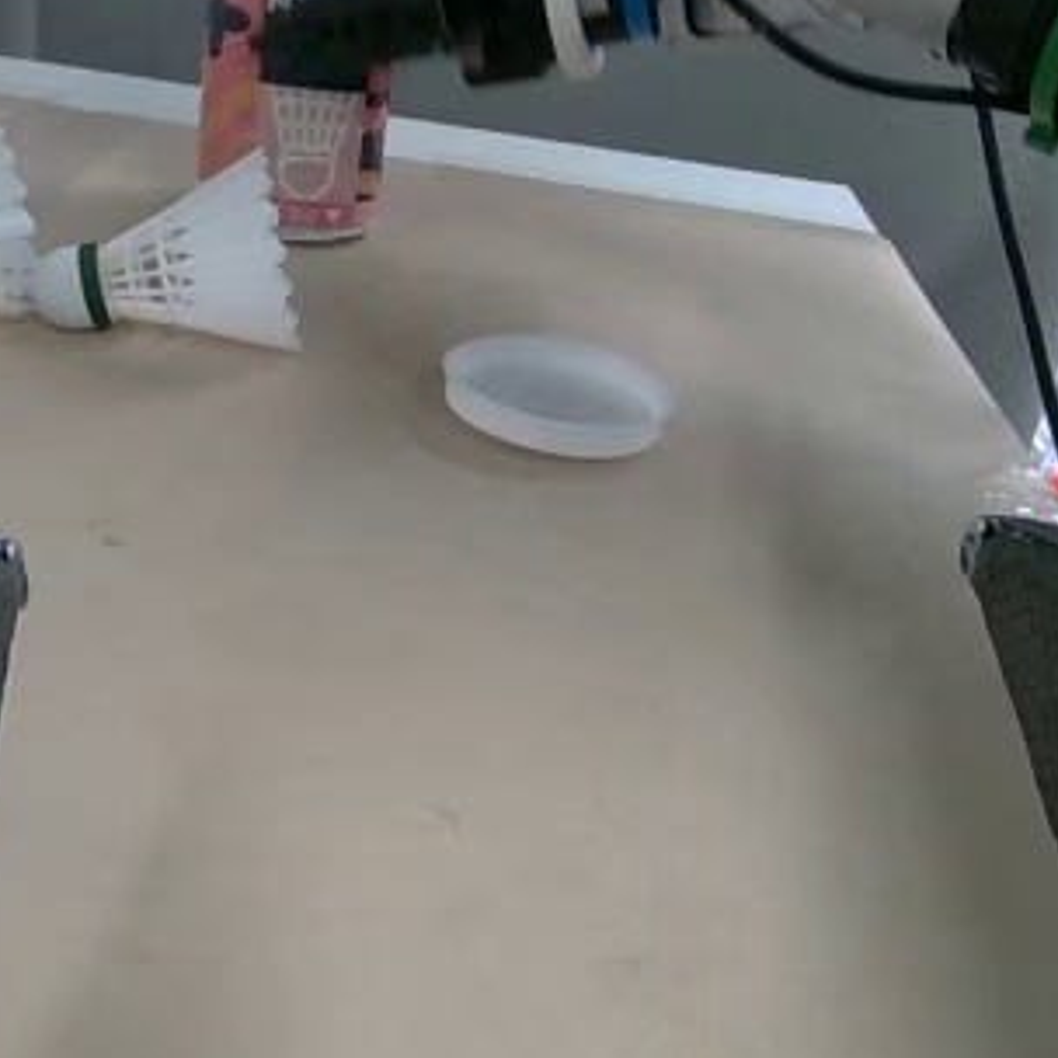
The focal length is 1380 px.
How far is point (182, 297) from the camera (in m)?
0.427
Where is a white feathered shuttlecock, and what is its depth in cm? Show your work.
Position in the image: (203, 262)
Edge pixels: (34, 295), (284, 250)
Size in pixels = sqrt((284 - 34)^2 + (295 - 250)^2) = 254 px
True size: about 7.9 cm
Depth = focal length * true size / size in pixels = 1380 * 7.9 / 254 = 42.9 cm
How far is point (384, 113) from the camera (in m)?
0.531
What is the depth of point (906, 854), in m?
0.259
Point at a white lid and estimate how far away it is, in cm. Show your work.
Position in the image: (562, 395)
Edge pixels: (443, 366), (662, 421)
Size in pixels = sqrt((662 - 443)^2 + (421 - 366)^2) = 226 px
True size: about 7.0 cm
Depth = focal length * true size / size in pixels = 1380 * 7.0 / 226 = 42.7 cm
